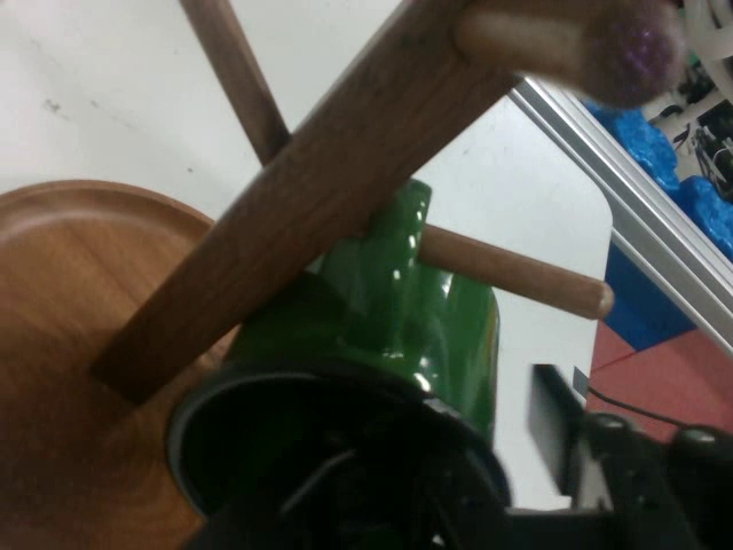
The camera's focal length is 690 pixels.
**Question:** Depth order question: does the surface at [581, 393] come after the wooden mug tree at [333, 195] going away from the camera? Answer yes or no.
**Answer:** yes

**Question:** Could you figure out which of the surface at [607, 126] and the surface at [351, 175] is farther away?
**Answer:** the surface at [607, 126]

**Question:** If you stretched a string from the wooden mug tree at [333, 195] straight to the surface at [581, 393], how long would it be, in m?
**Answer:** 0.333 m

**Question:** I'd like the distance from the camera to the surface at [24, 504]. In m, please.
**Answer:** 0.223 m

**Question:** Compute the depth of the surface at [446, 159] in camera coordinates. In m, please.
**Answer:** 0.477 m

